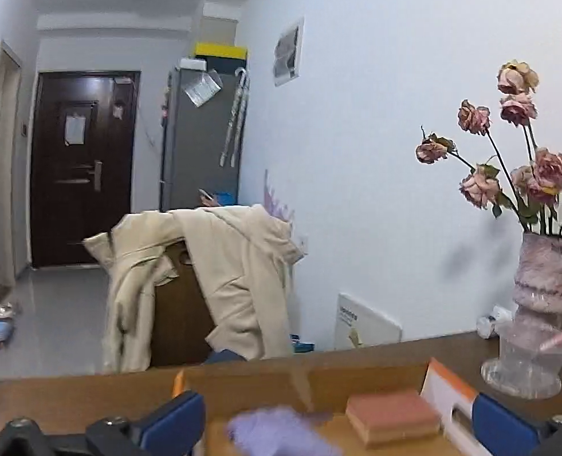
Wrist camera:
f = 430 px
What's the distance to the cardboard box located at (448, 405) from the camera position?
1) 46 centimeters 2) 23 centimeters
1
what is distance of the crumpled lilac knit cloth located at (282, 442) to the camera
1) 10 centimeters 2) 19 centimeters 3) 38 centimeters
3
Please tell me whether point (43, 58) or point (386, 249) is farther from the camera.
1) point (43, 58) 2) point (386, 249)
1
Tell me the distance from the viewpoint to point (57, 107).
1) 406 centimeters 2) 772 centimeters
1
